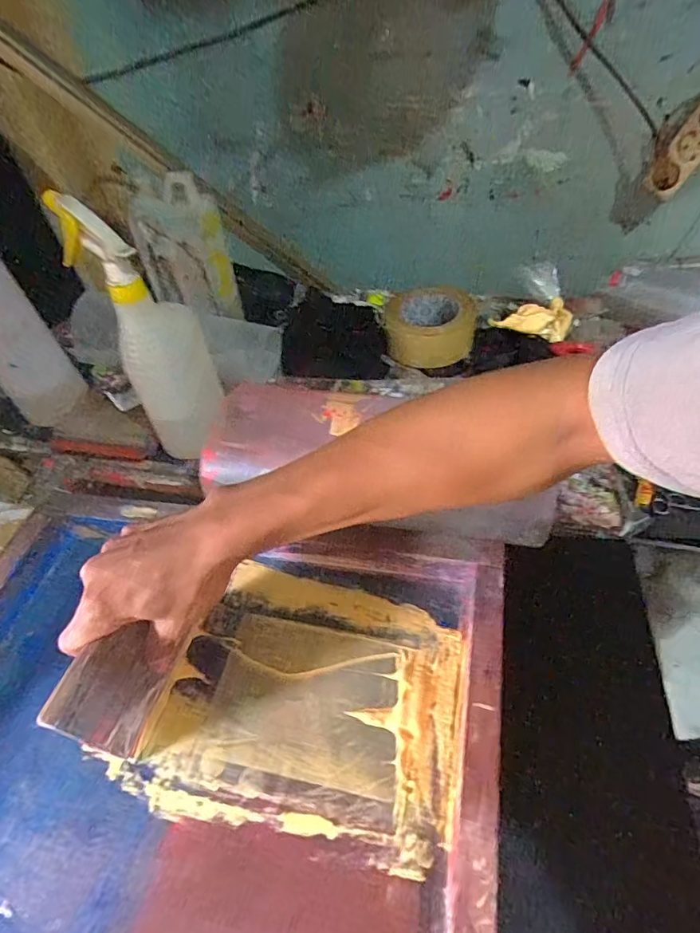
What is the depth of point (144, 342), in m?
0.45
